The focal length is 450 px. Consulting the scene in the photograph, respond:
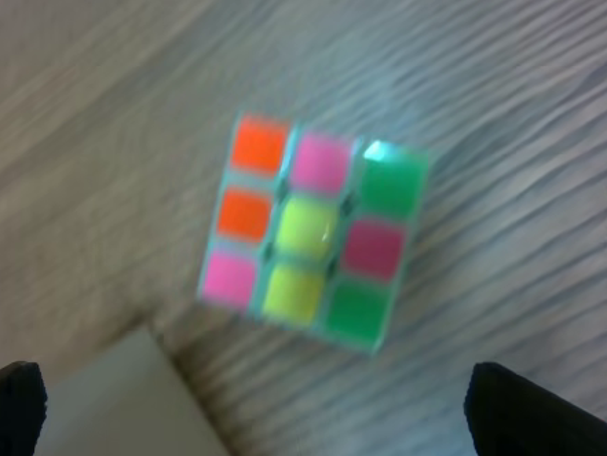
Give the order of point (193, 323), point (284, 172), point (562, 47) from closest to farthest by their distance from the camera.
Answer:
point (284, 172) → point (562, 47) → point (193, 323)

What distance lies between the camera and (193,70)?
0.186 metres

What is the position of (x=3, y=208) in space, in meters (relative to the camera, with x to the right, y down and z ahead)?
(-0.147, -0.009, 0.202)

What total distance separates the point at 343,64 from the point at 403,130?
35 millimetres

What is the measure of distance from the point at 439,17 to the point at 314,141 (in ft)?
0.286

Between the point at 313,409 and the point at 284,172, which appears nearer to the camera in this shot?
the point at 284,172

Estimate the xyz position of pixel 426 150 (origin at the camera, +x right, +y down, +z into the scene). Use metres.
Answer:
(0.046, -0.029, 0.177)

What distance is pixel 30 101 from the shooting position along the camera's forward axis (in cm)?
19.6

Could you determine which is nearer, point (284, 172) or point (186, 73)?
point (284, 172)

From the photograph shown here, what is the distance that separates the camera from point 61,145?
196 mm

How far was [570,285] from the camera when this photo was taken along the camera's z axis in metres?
0.174

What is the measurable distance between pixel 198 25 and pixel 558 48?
0.449ft

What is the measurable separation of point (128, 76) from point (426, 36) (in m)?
0.124

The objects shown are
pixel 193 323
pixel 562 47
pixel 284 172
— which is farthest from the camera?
pixel 193 323

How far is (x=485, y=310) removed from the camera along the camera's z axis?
0.178 m

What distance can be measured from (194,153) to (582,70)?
14.8cm

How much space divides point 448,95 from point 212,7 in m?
0.102

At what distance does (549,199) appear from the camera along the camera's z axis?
173 millimetres

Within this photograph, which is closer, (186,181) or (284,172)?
(284,172)

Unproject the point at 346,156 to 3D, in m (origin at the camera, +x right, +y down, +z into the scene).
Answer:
(0.011, -0.020, 0.125)

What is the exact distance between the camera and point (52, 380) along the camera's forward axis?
0.668 feet

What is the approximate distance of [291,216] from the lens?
127 mm

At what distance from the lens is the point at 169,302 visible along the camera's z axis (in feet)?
0.635
